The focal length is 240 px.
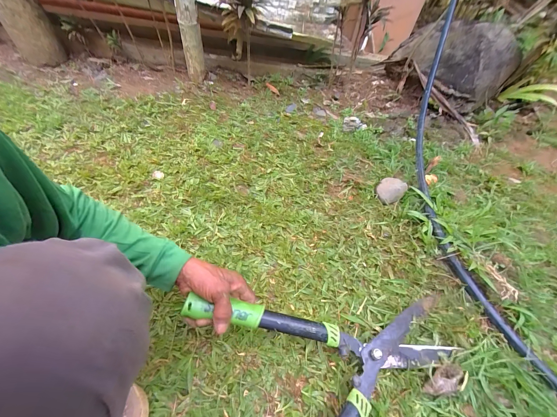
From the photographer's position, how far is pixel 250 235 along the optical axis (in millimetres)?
603

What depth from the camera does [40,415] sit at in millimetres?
104

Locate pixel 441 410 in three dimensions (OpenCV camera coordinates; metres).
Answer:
(0.269, 0.335, 0.402)

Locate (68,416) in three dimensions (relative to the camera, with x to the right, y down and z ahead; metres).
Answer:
(-0.097, 0.096, 0.113)

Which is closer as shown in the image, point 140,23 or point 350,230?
point 350,230

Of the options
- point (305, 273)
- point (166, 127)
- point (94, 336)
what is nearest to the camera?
point (94, 336)

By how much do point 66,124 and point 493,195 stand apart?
135.1cm

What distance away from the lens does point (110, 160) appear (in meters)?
0.733

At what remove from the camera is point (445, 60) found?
986mm

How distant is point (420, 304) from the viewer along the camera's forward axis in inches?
19.38

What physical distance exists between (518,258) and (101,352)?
0.764m

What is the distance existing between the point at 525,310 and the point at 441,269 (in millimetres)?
150

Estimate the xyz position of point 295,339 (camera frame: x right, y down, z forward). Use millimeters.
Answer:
(32, 246, 456)

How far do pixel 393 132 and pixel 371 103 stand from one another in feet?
0.863

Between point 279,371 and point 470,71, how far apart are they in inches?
47.99

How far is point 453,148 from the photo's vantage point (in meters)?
0.864

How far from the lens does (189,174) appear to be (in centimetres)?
73.3

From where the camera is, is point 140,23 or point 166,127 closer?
point 166,127

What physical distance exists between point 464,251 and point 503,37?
0.911 m

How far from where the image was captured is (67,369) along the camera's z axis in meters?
0.112

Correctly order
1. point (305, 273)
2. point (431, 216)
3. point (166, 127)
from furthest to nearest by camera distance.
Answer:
point (166, 127), point (431, 216), point (305, 273)

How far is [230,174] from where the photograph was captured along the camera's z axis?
743 mm

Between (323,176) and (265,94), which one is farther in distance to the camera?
(265,94)
